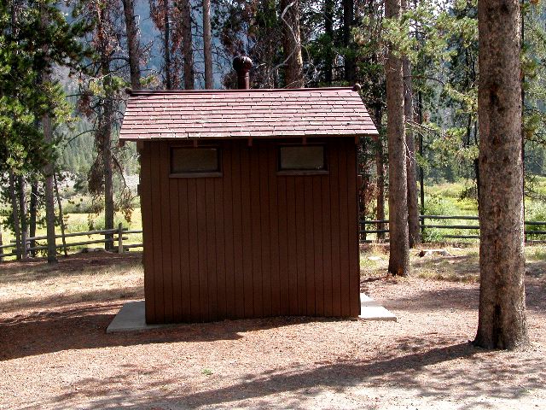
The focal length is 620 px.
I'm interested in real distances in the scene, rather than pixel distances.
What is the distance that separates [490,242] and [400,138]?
19.7 feet

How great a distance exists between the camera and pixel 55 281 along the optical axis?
15180 millimetres

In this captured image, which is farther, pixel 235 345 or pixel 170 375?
pixel 235 345

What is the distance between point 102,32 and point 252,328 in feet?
42.1

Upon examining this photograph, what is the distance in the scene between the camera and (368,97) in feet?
66.8

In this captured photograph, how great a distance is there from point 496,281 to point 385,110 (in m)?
15.0

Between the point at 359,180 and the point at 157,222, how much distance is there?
2942 millimetres

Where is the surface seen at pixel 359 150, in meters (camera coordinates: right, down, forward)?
(2.93, -1.83, 20.97)

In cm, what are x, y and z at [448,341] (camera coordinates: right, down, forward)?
(212, 165, 750)

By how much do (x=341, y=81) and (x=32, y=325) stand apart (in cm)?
1237

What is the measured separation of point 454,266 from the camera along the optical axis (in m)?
15.1

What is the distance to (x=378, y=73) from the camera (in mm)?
20141

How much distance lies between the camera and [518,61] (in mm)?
6621

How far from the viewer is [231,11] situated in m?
18.5

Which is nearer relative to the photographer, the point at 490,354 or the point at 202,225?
the point at 490,354

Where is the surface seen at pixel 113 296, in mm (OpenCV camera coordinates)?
(-3186, 1827, 12359)

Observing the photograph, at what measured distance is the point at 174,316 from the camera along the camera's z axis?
28.9ft

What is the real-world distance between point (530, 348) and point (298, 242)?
3.35 metres

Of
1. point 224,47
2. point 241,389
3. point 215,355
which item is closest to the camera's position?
point 241,389

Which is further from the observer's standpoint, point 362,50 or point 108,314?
point 362,50

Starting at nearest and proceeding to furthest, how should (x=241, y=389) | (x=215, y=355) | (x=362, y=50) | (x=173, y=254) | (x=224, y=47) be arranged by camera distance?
(x=241, y=389) → (x=215, y=355) → (x=173, y=254) → (x=362, y=50) → (x=224, y=47)

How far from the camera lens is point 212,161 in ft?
28.7

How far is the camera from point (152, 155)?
8.59m
